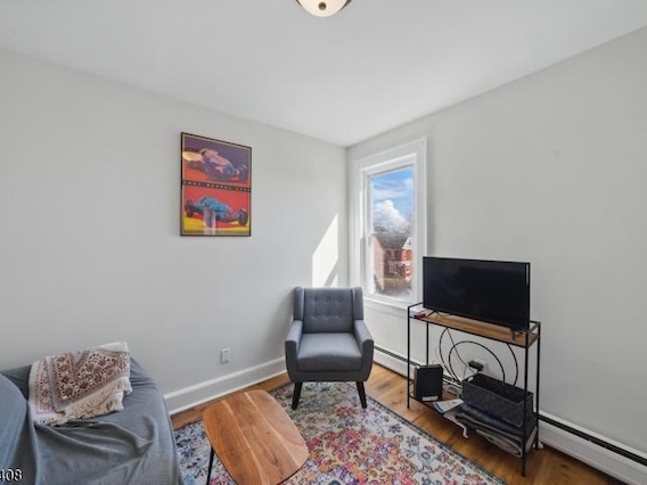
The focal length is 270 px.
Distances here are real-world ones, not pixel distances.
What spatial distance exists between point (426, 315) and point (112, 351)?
7.26 ft

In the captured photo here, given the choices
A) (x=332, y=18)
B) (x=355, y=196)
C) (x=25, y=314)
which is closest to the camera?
(x=332, y=18)

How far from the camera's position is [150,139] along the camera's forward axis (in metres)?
2.10

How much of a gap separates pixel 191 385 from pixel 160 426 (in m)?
0.97

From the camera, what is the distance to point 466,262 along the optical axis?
2007 mm

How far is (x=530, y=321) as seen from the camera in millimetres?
1831

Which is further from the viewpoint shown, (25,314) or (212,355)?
(212,355)

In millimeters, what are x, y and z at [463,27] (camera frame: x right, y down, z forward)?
(756, -1162, 1473)

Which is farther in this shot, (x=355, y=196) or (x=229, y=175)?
(x=355, y=196)

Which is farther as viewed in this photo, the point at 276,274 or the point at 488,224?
the point at 276,274

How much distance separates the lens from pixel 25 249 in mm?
1685

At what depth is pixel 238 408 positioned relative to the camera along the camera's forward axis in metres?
1.55

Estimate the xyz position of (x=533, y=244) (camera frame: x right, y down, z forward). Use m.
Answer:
(1.48, 0.01, 1.91)

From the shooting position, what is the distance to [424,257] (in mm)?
2254

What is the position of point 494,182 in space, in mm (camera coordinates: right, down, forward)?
(1329, -464, 2107)

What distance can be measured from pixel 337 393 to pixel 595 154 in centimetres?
253

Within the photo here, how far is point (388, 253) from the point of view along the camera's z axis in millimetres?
3059

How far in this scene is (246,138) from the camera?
257cm

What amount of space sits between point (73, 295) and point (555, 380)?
3.25 meters

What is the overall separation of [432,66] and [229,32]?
4.19 ft

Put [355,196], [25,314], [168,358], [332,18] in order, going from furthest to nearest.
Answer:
[355,196]
[168,358]
[25,314]
[332,18]

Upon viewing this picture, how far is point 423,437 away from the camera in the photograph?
6.15 ft

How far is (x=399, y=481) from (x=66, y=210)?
8.69 ft
